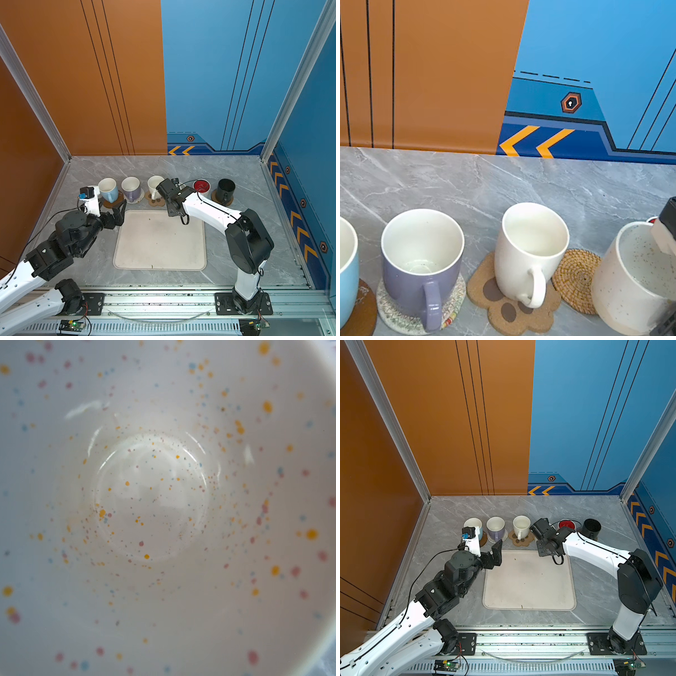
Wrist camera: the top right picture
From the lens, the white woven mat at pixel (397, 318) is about 0.381 meters away.
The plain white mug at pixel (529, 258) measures 0.075 meters across.
